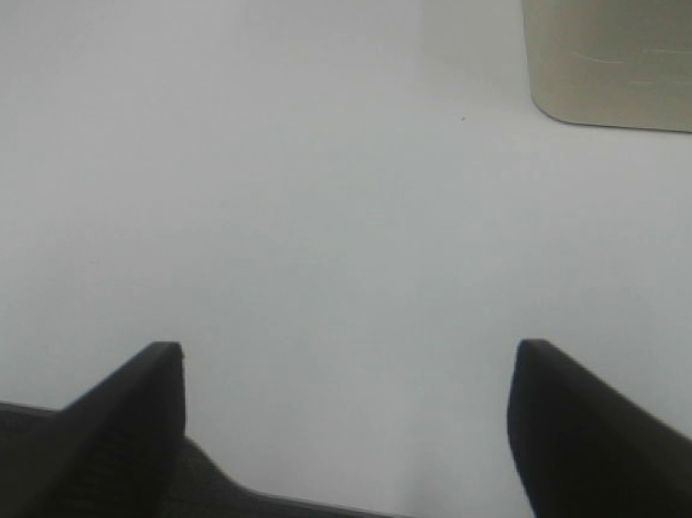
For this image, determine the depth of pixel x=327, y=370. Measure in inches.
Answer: ~13.6 inches
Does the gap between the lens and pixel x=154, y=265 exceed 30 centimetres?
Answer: yes
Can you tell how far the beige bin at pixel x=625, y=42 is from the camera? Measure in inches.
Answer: ~14.8 inches
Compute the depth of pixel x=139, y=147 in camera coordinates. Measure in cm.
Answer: ~42.7 centimetres
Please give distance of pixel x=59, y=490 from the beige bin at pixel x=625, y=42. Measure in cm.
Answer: ~40.4 centimetres
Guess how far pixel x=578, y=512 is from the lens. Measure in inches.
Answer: ~3.7 inches
